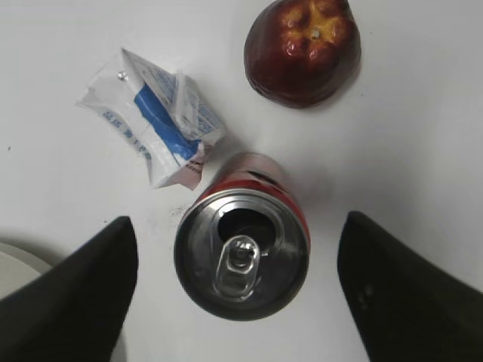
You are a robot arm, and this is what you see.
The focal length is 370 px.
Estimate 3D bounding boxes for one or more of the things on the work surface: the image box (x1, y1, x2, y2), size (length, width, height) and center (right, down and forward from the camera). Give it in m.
- crumpled white carton: [78, 49, 226, 189]; [0.069, 0.041, 0.104]; [-0.040, -0.036, 0.227] m

